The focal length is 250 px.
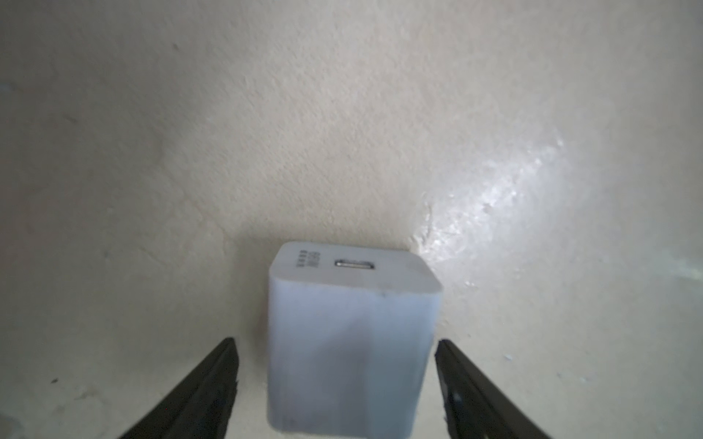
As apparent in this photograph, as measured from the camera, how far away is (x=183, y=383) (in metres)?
0.066

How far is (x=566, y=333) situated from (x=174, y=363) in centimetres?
16.7

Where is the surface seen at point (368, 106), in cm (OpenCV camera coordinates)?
(0.9, -3.3, 8.2)

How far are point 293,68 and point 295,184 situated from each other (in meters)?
0.035

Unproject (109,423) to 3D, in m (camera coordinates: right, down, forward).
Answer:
(-0.106, 0.091, 0.113)

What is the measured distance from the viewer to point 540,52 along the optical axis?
78 mm

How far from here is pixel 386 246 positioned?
0.094 metres

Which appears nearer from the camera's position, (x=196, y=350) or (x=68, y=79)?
(x=68, y=79)

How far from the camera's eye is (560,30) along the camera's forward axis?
77mm

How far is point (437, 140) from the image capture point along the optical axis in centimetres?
8.4

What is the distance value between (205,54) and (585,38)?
0.120 metres

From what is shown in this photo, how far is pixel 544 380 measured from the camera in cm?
10.9

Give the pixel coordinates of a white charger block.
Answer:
(350,323)

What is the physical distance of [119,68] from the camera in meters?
0.079

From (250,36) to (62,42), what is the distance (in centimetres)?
5.9

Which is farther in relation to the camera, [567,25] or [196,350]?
[196,350]

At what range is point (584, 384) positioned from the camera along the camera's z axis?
110 millimetres
